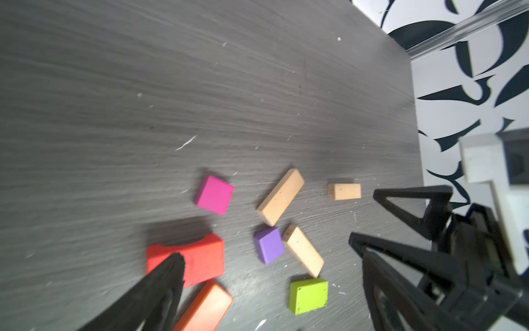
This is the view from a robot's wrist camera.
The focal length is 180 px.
**Question:** Distance from the jaw tips to the red block located at 202,254 along the approach axis? I need it in inches. No need to be exact. Just the number.
**Answer:** 2

**Question:** Q: how far are the fingertips from the magenta cube located at 213,197? I need it in inches. No need to be exact. Just the number.
**Answer:** 4

**Question:** How far must the end effector move forward until its tips are level with the lime green block located at 309,291? I need it in inches. No need to be exact. Just the number.
**Answer:** 3

**Question:** Compute the left/right, up/down and forward/back components of the move to the orange block located at 202,316, in the hand frame. I need it in inches. No need to be exact. Just the number. Positive means right and up and forward.
**Answer:** (-2, -4, 1)

**Question:** Is it a move to the right to line the TCP up with the lime green block located at 309,291?
**Answer:** Yes.

**Question:** Give me the side offset to the red block located at 202,254, measured from the fingertips. I need it in inches. No need to be exact. Just the number. Use signs: + is right.
**Answer:** -2

**Question:** How far does the purple cube located at 269,245 sit from the gripper fingertips? I need it in inches. No need to be exact. Just the number.
**Answer:** 5

